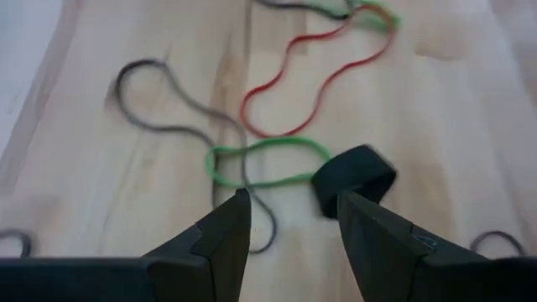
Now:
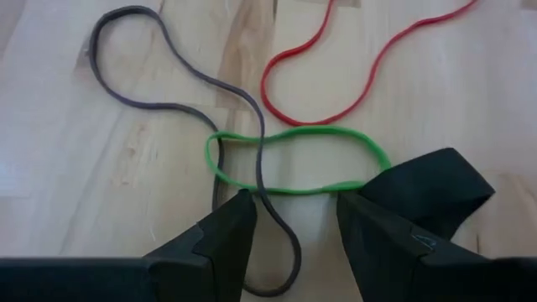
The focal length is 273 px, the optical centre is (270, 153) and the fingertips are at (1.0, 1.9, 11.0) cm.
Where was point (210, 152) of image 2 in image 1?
[208, 161]
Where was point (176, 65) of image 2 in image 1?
[178, 99]
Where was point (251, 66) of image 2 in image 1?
[232, 98]
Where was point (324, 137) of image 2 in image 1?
[287, 144]
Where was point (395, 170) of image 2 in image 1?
[332, 162]
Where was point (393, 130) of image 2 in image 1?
[333, 137]
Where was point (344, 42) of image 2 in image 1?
[297, 79]
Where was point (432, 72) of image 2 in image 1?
[359, 97]
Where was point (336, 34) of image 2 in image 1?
[291, 74]
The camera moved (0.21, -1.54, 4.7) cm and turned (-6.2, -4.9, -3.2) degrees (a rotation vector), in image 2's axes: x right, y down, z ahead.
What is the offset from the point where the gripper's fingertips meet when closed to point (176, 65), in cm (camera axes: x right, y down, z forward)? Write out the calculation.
In image 1: (178, 99)
Lens distortion: small
Without the rotation = (178, 99) rotated by (6.2, 4.9, 3.2) degrees = (205, 65)
Disparity in x = 205 - 176 = 29 px
Pixels from centre = 205 - 270 = -65 px
Depth = (focal length * move right - pixels from centre * move ahead) / disparity = (273 * 0.21 - (-65) * 4.7) / 29 = (57.33 - (-305.5)) / 29 = 362.83 / 29 = 12.5 cm
Right of the camera = (x - centre x) * depth / focal length = (176 - 270) * 12.5 / 273 = -4.3 cm
Down from the camera = (y - centre y) * depth / focal length = (65 - 153) * 12.5 / 273 = -4.0 cm
Offset = (right, down, depth) - fingertips = (-4.3, -4.0, 12.5) - (1.0, 1.9, 11.0) = (-5.3, -5.9, 1.5) cm
Is that point where the fingertips would close? no
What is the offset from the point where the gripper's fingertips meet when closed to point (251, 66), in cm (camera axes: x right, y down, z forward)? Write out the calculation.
In image 1: (232, 98)
Lens distortion: small
Without the rotation = (232, 98) rotated by (6.2, 4.9, 3.2) degrees = (259, 66)
Disparity in x = 259 - 251 = 8 px, too small to triangulate
Depth by eye: about 12.3 cm
Right of the camera = (x - centre x) * depth / focal length = (251 - 270) * 12.3 / 273 = -0.9 cm
Down from the camera = (y - centre y) * depth / focal length = (66 - 153) * 12.3 / 273 = -3.9 cm
Offset = (right, down, depth) - fingertips = (-0.9, -3.9, 12.3) - (1.0, 1.9, 11.0) = (-1.9, -5.8, 1.3) cm
Is that point where the fingertips would close? no
